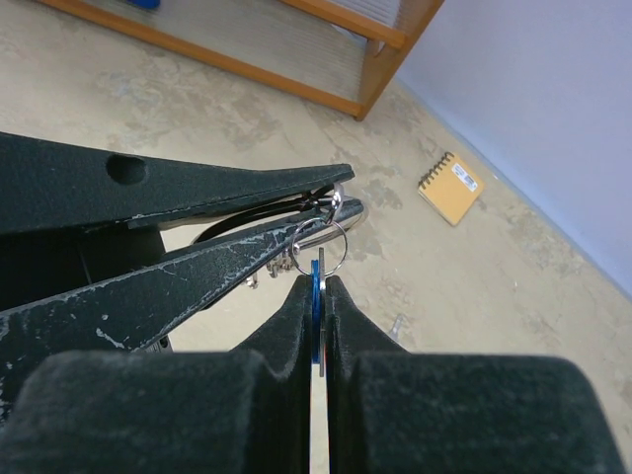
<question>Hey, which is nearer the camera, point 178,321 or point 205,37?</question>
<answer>point 178,321</answer>
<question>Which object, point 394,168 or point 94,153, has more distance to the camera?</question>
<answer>point 394,168</answer>
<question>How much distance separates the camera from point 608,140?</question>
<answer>21.6 inches</answer>
